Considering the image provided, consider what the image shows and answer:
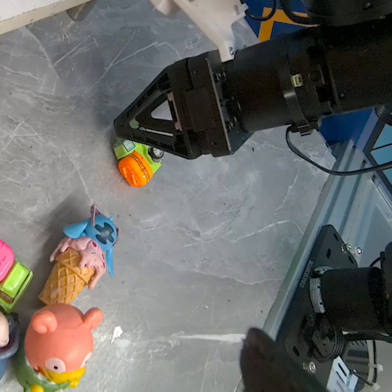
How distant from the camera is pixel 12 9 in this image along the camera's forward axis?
0.675 feet

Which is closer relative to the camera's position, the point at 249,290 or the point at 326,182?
the point at 249,290

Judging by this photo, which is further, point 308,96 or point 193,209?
point 193,209

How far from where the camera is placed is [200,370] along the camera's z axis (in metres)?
0.344

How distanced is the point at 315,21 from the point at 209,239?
227 mm

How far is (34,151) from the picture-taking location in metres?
0.265

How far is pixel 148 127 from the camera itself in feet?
1.017

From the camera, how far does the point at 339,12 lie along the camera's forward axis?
0.205 m

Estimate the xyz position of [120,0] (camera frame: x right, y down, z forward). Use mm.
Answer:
(-85, -215, 384)

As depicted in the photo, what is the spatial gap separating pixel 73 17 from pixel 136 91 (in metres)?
0.099

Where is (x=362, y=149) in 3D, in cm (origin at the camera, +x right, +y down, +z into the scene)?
(26.9, -8.2, 71.9)

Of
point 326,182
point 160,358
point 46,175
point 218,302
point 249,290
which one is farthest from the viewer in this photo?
point 326,182

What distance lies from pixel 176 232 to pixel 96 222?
120mm

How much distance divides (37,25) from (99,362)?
280 millimetres

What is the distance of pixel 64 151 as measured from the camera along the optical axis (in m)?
0.286

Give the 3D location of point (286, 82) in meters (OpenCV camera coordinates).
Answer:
(0.053, -0.069, 0.243)

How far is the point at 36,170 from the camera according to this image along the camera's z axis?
0.858ft

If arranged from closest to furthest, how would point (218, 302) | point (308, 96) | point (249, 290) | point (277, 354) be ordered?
point (277, 354) < point (308, 96) < point (218, 302) < point (249, 290)

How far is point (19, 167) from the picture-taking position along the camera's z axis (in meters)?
0.251

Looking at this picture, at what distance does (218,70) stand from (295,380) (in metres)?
0.195

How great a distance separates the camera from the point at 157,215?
34.9 centimetres

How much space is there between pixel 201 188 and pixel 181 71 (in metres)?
0.175

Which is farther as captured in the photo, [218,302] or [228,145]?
[218,302]
